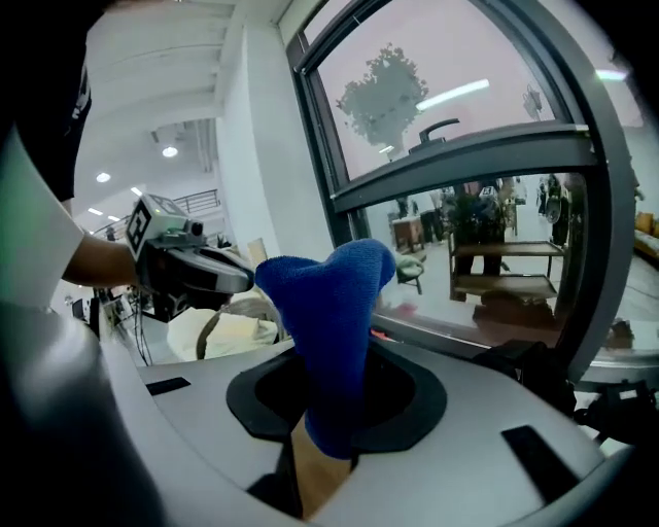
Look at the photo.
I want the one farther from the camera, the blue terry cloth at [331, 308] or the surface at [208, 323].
The surface at [208, 323].
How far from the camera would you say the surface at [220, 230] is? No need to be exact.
5.00 metres.
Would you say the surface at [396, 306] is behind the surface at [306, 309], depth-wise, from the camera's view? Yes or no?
Yes.
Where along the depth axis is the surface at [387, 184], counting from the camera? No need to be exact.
0.46 metres.
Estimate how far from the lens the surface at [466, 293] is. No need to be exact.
0.51 metres.
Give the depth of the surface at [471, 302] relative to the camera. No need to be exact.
0.51 metres.
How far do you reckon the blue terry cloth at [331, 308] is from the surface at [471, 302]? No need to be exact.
0.71 metres.
